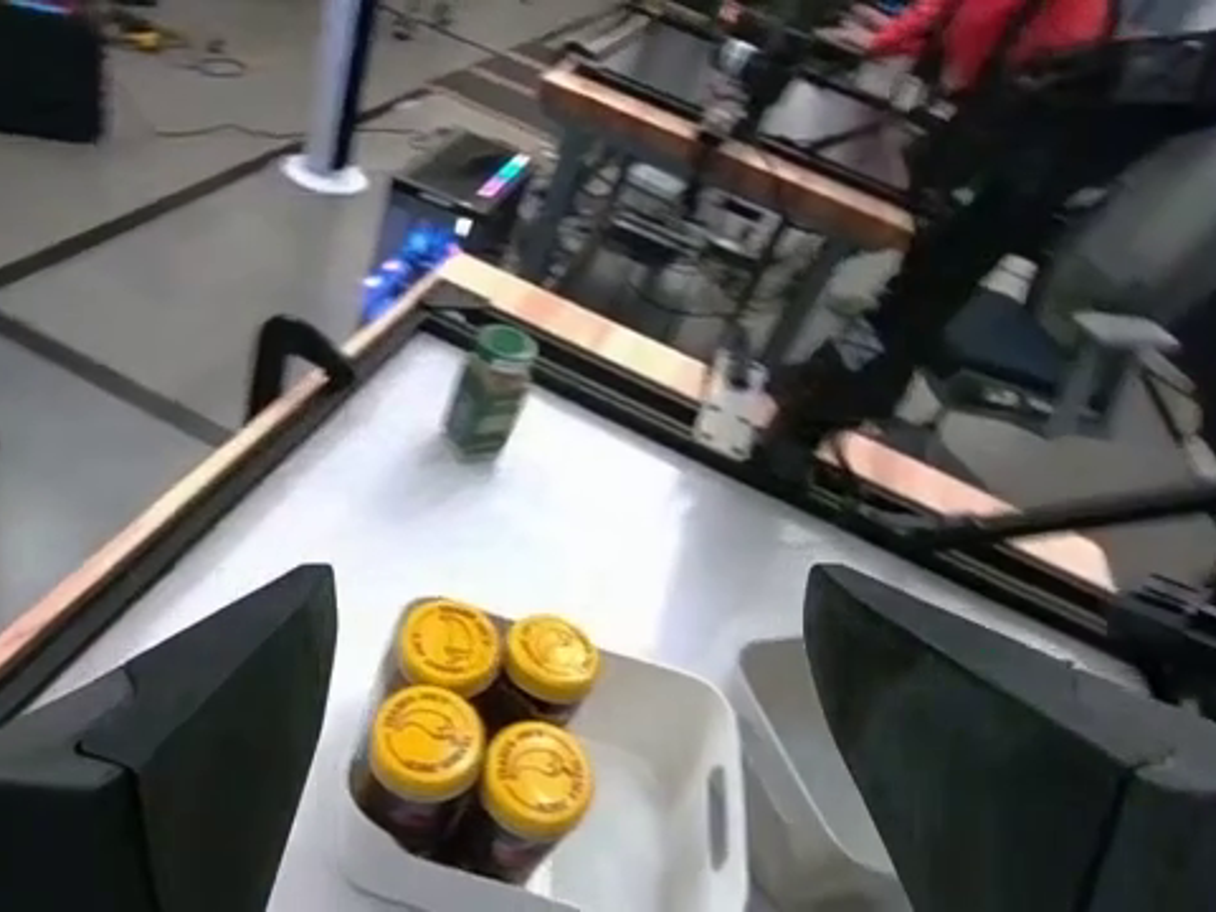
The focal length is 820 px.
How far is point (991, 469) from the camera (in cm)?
255.6
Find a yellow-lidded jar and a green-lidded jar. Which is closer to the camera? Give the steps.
Yellow-lidded jar: at (452, 659), depth ≈ 39.0 cm
Green-lidded jar: at (490, 391), depth ≈ 63.1 cm
Depths: 39.0 < 63.1
Closer to the camera: yellow-lidded jar
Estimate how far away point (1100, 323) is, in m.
1.903
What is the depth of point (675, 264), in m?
2.724
